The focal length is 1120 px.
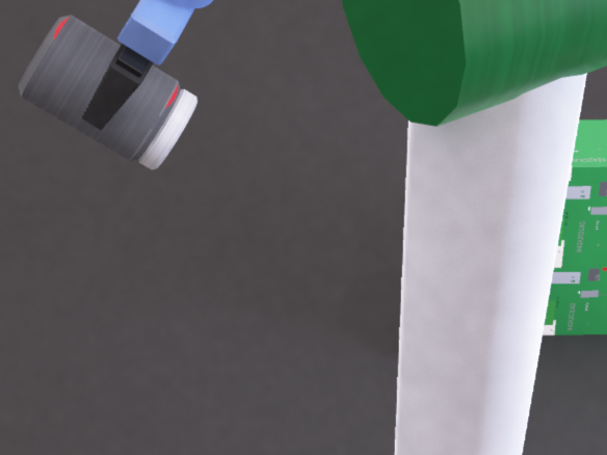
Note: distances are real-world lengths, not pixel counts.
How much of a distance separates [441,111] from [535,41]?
31 mm

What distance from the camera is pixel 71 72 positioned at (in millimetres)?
816

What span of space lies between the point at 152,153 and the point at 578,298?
34.4 centimetres

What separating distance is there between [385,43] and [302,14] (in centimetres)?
102.3

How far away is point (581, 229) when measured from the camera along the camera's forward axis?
0.818 meters

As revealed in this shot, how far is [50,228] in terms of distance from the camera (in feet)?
3.401

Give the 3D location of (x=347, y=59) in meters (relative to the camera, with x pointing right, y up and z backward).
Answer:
(0.049, 0.185, -1.234)

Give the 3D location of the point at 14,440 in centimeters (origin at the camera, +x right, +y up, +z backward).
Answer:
(-21.4, -15.8, -84.2)

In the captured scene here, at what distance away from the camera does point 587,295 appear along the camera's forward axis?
859mm

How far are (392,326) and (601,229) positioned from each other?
7.46 inches

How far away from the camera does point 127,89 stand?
75.7 centimetres

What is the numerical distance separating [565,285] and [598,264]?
3.0cm

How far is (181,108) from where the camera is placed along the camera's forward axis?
842mm

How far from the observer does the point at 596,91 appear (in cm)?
115.4

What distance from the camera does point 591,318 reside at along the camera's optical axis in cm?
87.4

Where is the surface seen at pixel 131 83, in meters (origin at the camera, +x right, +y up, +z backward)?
(-0.114, 0.095, -0.746)

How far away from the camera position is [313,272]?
0.965m
